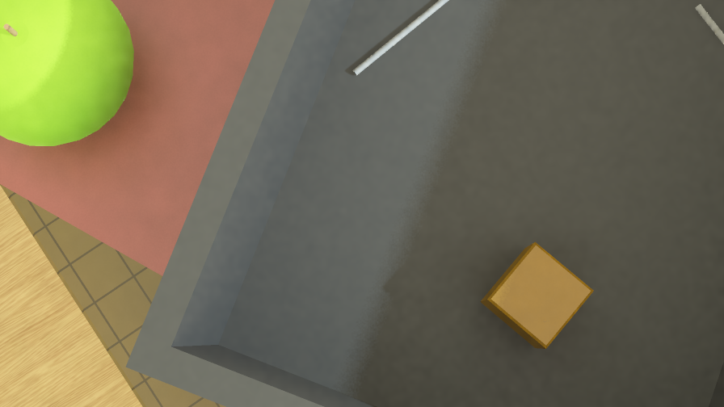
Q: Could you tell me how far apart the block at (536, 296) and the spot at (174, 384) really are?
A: Around 17.5 centimeters, point to point.
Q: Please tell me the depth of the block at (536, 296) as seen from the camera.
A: Around 47.1 centimeters.
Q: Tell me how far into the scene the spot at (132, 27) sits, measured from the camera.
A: The camera is 52.9 centimeters from the spot at (132, 27).
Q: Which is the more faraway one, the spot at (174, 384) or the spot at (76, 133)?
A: Looks like the spot at (76, 133).
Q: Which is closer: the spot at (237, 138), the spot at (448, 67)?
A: The spot at (237, 138) is closer to the camera.
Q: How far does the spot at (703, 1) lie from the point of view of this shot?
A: Its depth is about 52.4 centimeters.
